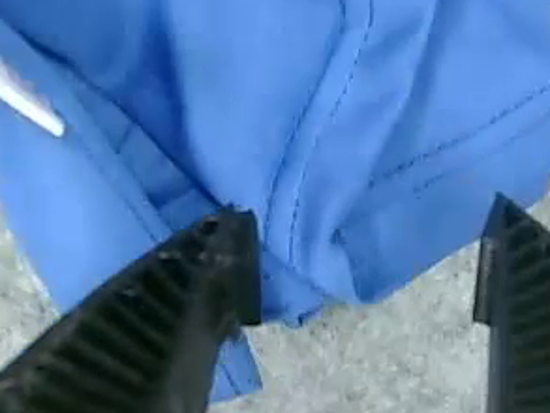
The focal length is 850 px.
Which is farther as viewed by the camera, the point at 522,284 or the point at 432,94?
the point at 432,94

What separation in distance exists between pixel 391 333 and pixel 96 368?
14.7 centimetres

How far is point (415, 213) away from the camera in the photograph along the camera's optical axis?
0.19m

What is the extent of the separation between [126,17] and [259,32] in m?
0.03

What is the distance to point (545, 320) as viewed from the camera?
0.341 feet

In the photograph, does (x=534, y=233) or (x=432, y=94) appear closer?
(x=534, y=233)

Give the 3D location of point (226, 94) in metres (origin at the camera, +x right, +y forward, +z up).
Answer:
(-0.011, 0.187, 0.025)

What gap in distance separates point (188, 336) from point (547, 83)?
0.356ft

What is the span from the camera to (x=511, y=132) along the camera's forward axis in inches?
7.25

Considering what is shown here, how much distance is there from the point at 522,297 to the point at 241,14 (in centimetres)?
9.9

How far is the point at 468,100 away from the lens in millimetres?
182

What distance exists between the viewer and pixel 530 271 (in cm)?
11.4

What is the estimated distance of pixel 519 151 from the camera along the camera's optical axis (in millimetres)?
187

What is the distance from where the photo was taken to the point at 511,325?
0.10m

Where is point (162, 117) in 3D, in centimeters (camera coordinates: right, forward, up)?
(-2.5, 19.3, 2.0)

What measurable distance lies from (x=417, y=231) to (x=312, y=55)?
0.154 feet

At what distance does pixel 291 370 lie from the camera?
0.24 metres

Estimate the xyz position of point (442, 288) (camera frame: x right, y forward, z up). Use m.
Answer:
(0.045, 0.230, -0.022)

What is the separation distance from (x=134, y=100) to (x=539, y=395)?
0.12 m

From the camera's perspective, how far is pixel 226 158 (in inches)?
7.47
